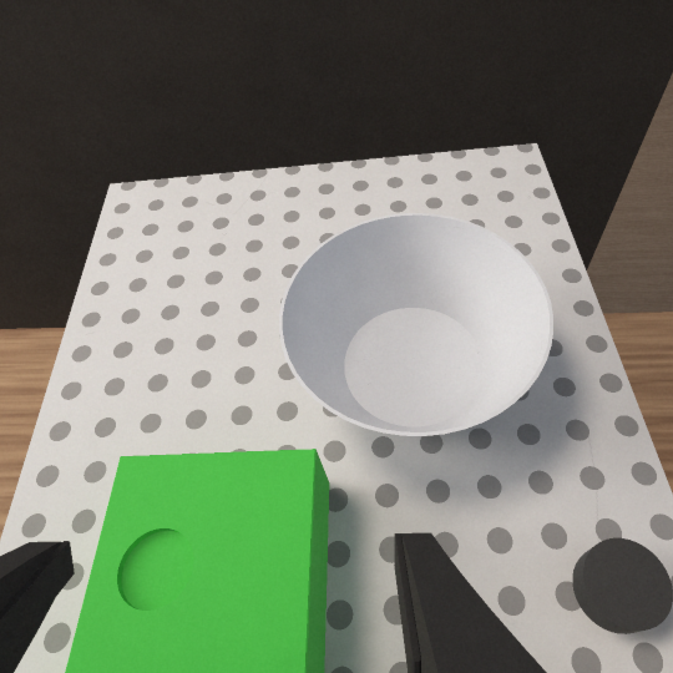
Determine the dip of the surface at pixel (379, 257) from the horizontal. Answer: 64 deg
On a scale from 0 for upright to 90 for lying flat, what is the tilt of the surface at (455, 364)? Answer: 90 deg
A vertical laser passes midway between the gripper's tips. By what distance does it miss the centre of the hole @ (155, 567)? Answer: 2.1 in
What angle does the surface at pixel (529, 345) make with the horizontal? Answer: 65 deg
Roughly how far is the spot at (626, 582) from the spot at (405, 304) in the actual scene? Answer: 6.1 in
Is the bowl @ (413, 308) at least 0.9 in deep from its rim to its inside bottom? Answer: yes
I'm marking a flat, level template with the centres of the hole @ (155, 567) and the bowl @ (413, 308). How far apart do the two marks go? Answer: 5.3 in
